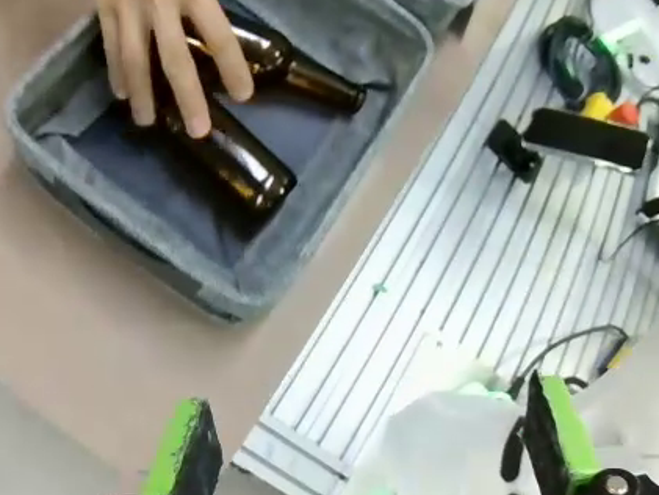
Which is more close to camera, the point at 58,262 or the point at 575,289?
point at 58,262
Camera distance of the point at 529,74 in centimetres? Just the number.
82
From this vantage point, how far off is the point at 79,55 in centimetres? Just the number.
36
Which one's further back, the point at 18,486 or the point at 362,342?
point at 18,486
